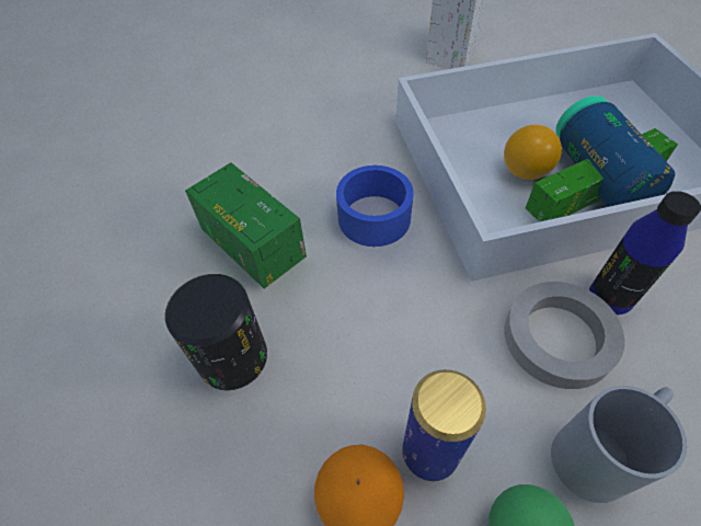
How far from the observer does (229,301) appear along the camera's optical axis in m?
0.433

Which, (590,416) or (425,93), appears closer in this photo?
(590,416)

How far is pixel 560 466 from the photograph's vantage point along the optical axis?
43.4cm

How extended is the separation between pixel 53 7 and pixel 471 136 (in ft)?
2.901

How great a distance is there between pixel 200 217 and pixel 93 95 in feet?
1.279

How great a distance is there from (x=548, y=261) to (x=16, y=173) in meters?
0.733

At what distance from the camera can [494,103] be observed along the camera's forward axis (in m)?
0.747

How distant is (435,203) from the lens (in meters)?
0.637

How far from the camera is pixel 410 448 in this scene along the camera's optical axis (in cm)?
40.6

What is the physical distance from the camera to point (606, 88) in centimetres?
76.9

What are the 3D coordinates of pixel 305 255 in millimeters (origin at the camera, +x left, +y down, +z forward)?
(55, -9, 592)

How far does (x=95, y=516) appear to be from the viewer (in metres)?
0.435

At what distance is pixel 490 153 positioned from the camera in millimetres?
689

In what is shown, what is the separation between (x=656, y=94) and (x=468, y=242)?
1.457 feet

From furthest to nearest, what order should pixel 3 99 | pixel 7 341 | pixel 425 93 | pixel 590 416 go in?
pixel 3 99 > pixel 425 93 > pixel 7 341 > pixel 590 416

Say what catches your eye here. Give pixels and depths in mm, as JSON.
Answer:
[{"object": "can", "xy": [217, 331], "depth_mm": 416}, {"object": "box", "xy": [248, 224], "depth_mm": 534}]

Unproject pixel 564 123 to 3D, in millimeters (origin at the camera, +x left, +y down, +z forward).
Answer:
(-285, -186, 649)
